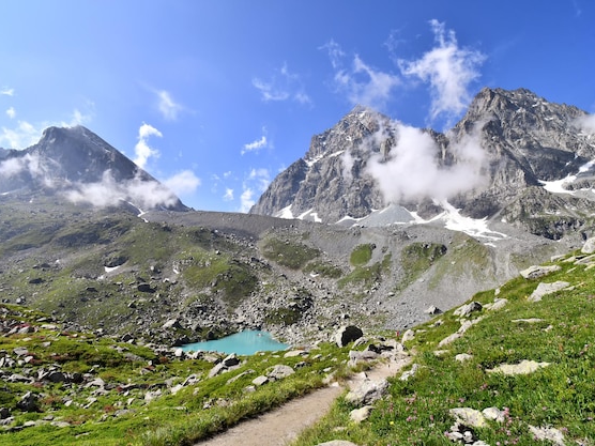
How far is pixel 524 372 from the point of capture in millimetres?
12422

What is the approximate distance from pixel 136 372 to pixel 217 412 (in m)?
45.9

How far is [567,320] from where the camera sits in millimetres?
16841

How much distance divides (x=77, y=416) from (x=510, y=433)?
35.4 metres

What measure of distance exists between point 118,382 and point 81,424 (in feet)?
79.3

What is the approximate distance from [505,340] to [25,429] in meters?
33.2

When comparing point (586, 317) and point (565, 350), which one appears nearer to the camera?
point (565, 350)

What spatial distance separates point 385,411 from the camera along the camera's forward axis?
12.8 m

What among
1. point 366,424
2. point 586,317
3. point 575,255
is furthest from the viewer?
point 575,255

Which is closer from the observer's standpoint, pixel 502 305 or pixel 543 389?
pixel 543 389

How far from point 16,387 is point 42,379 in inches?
308

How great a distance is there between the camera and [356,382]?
73.3 feet

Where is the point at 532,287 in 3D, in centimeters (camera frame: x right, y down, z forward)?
(2283, 626, 3163)

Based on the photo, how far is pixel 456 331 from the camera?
94.6ft

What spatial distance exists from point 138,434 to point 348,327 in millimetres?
33305

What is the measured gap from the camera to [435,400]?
40.4ft

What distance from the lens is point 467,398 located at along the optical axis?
12.0 meters

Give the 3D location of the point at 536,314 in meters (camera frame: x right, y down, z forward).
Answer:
(14.58, 5.63, 19.84)

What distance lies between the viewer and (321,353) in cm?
3920

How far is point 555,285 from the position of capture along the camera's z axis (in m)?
27.0

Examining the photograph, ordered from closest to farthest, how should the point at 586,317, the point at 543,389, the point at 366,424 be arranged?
the point at 543,389 → the point at 366,424 → the point at 586,317

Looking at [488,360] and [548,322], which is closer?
[488,360]

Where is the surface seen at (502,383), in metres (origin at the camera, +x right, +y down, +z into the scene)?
(7.61, 5.97, 12.07)
